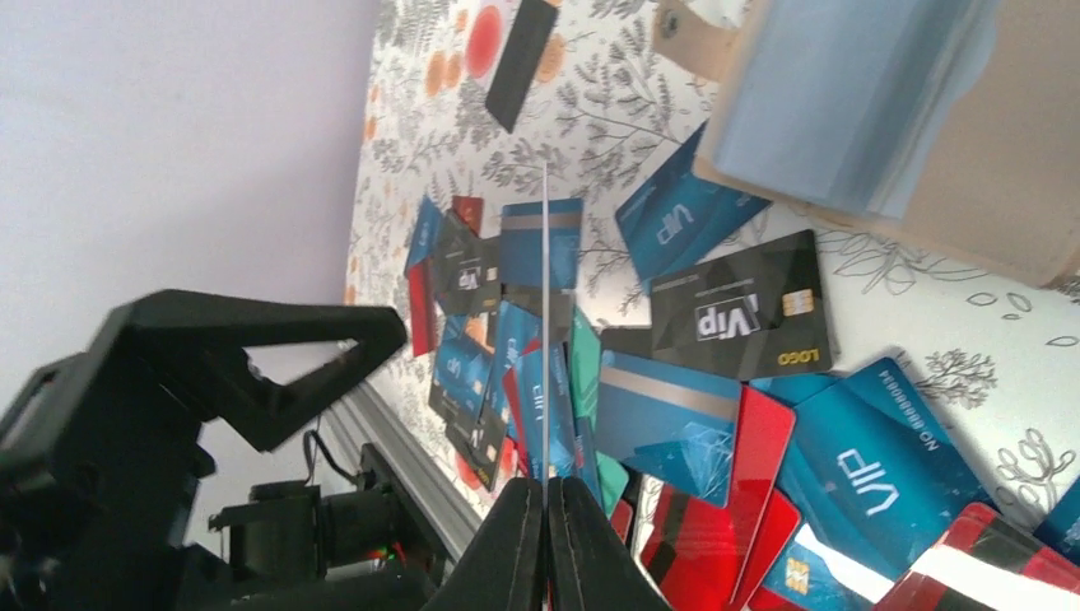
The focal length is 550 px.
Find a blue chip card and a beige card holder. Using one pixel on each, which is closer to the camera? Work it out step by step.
Blue chip card: at (669, 404), depth ≈ 25.3 cm
Beige card holder: at (991, 215), depth ≈ 14.5 cm
Comparison: 14.5 < 25.3
Closer: beige card holder
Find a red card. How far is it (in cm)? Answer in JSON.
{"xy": [781, 518], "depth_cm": 20.5}
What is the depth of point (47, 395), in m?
0.143
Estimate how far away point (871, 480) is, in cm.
18.0
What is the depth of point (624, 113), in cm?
29.2
